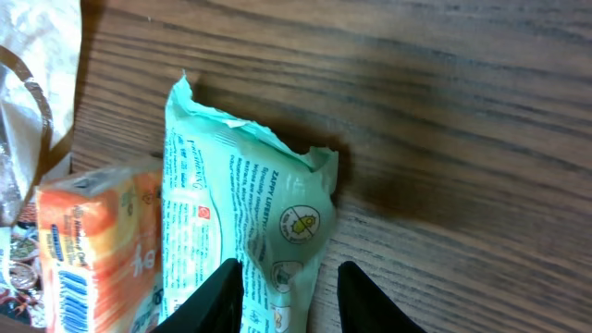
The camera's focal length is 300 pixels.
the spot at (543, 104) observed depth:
9 centimetres
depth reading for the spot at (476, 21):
9 centimetres
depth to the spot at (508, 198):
10 centimetres
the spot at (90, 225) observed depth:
10 centimetres
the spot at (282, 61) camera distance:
12 centimetres
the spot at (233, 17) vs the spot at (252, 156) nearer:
The spot at (252, 156)
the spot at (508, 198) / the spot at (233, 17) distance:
12 centimetres
